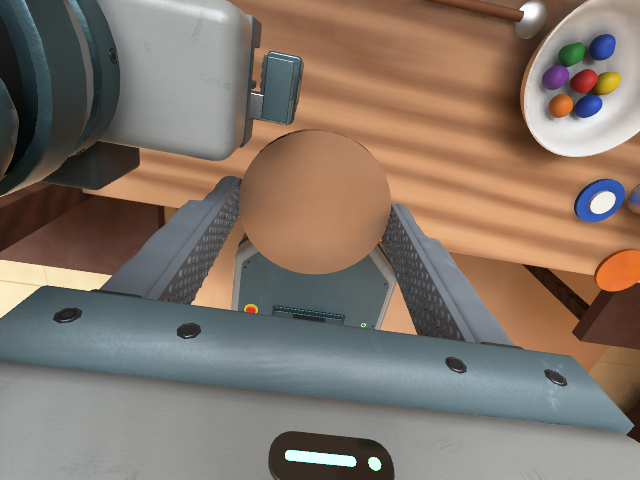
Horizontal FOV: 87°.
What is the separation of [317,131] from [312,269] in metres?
0.09

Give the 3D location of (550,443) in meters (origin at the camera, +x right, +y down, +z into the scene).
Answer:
(0.041, 0.037, 0.061)

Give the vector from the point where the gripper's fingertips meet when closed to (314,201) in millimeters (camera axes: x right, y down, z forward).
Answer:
(0, -3, -11)

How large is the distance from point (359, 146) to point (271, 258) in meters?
0.09

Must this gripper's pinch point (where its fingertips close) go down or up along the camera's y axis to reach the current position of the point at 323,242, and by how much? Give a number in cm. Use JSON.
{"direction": "down", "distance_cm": 2.1}

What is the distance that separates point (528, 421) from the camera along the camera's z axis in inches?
2.61

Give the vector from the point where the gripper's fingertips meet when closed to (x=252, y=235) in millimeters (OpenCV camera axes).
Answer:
(-38, 17, -1)

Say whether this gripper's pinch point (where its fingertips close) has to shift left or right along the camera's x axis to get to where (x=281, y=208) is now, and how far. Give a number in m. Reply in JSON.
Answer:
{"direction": "left", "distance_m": 0.019}

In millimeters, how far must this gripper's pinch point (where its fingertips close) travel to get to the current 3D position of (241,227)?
1148

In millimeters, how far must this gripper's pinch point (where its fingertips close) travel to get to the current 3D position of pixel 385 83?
315

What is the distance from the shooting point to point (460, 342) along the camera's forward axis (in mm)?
82

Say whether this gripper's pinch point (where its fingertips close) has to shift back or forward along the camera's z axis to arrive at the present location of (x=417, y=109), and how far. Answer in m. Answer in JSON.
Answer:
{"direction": "forward", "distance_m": 0.252}

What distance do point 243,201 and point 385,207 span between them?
8.3 cm

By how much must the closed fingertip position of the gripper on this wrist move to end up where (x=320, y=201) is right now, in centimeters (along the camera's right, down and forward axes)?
(0.4, -0.3, -1.1)

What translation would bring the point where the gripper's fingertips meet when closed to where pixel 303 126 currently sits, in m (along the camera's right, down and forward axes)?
(-0.019, -0.138, 0.261)

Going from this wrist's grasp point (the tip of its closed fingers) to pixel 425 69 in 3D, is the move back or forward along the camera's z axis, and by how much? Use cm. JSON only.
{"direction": "forward", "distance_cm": 22.9}

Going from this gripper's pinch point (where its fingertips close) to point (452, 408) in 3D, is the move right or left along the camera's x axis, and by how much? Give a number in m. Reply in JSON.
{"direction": "right", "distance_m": 0.029}

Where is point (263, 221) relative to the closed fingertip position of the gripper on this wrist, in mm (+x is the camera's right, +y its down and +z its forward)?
(-30, 8, -5)

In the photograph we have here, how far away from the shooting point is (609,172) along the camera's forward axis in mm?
503

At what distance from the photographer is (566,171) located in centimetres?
50.2
